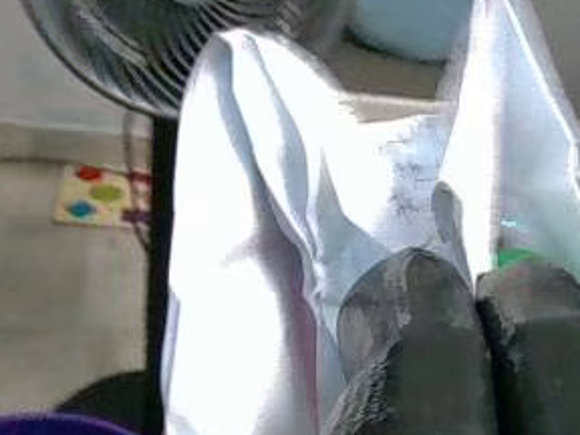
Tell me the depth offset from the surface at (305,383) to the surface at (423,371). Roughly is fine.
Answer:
-0.06 meters
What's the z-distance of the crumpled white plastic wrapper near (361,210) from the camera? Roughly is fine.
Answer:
0.13 meters
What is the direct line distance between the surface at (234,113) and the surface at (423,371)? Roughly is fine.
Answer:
0.07 meters
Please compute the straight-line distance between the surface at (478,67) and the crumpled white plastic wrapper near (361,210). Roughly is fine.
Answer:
0.03 meters
